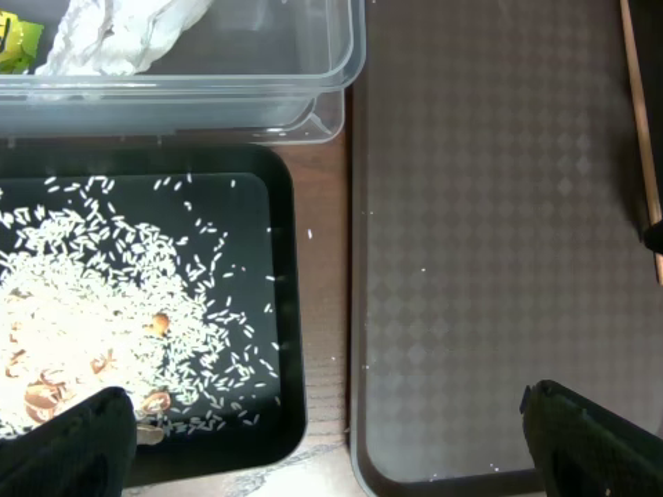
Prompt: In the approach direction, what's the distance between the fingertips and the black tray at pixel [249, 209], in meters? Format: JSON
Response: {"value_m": 0.205}

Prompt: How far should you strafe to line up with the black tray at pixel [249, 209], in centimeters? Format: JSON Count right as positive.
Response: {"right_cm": -4.9}

